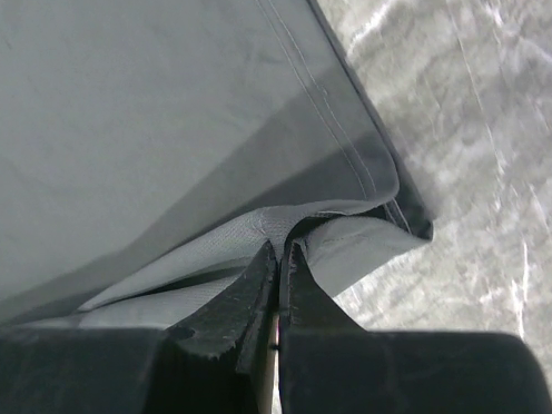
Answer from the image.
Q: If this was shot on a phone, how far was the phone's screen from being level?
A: 28°
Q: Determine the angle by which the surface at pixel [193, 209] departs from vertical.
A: 90°
